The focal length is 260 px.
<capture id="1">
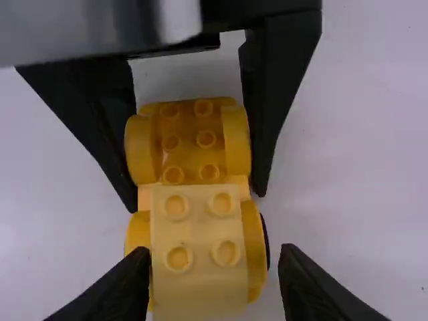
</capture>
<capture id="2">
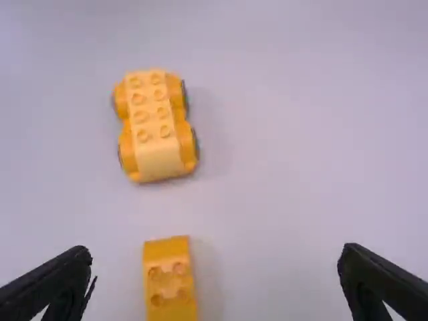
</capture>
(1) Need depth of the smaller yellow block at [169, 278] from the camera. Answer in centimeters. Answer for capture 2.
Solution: 15.9 centimeters
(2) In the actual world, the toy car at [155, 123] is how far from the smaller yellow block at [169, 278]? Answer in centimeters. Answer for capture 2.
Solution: 10.9 centimeters
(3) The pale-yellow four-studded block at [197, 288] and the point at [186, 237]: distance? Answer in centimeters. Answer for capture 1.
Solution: 1.7 centimeters
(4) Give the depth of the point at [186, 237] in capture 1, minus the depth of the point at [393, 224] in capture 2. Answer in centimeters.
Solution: -13.0 centimeters
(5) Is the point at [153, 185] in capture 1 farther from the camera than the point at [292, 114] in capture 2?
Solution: nope
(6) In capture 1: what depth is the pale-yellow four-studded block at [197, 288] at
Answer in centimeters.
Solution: 8.7 centimeters
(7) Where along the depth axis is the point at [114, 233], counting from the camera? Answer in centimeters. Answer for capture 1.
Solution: 13.7 centimeters
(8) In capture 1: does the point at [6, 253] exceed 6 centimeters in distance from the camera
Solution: yep
